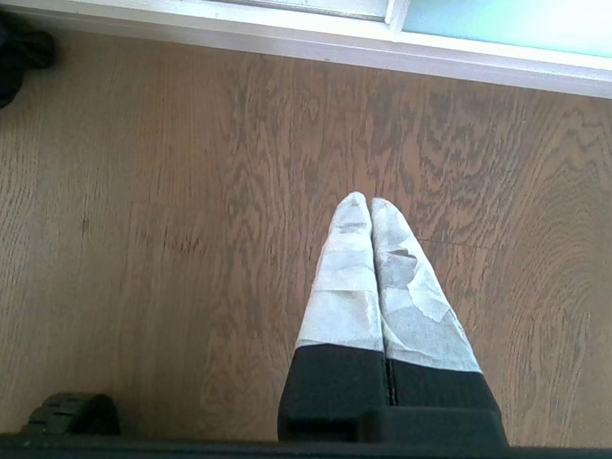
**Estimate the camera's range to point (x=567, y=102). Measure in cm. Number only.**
52.2

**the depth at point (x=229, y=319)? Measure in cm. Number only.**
57.5

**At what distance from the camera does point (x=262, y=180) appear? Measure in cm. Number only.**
56.1

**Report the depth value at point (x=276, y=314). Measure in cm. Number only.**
57.0

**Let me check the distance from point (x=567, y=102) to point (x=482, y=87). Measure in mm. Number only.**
116

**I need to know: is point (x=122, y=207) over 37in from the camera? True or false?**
false

